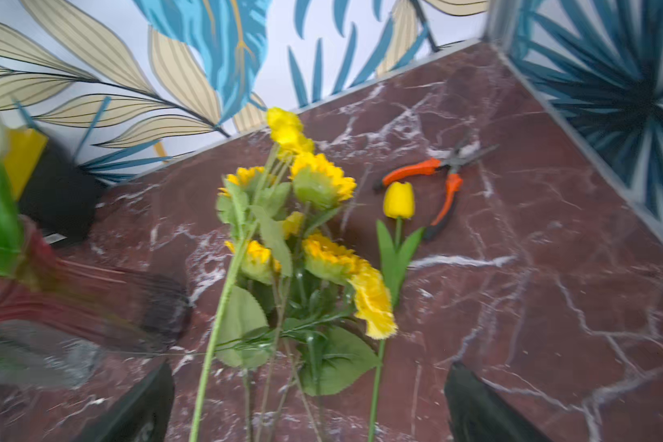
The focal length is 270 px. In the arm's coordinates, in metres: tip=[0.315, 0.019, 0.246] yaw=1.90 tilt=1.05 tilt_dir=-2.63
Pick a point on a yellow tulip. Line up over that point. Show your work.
Yellow tulip: at (398, 201)
Going straight down, the gripper lands at: (377, 396)
Gap right in the picture: about 0.054 m
Gap up in the picture: about 0.197 m
Picture right, in the arm's axes = (cos(yaw), sin(yaw)) = (cos(1.90), sin(1.90)) = (-0.323, 0.946)
Picture up, in the arm's axes = (-sin(yaw), cos(yaw)) = (-0.946, -0.323)
Move = gap right * picture right + gap up * picture up = 0.054 * (-0.323, 0.946) + 0.197 * (-0.946, -0.323) = (-0.204, -0.013) m
Goal = tip + move = (0.315, 0.019) + (-0.204, -0.013) = (0.111, 0.006) m
Distance to move = sqrt((-0.204)^2 + (-0.013)^2) = 0.204 m
Lined up before moving (within 0.02 m)? 0.204 >= 0.02, so no
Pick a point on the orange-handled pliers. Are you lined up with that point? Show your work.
Orange-handled pliers: at (454, 184)
Going straight down, the gripper lands at: (377, 396)
Gap right in the picture: about 0.124 m
Gap up in the picture: about 0.213 m
Picture right, in the arm's axes = (cos(yaw), sin(yaw)) = (cos(1.90), sin(1.90)) = (-0.323, 0.946)
Picture up, in the arm's axes = (-sin(yaw), cos(yaw)) = (-0.946, -0.323)
Move = gap right * picture right + gap up * picture up = 0.124 * (-0.323, 0.946) + 0.213 * (-0.946, -0.323) = (-0.242, 0.049) m
Goal = tip + move = (0.315, 0.019) + (-0.242, 0.049) = (0.073, 0.068) m
Distance to move = sqrt((-0.242)^2 + 0.049^2) = 0.247 m
Lined up (within 0.02 m)? 0.247 >= 0.02, so no
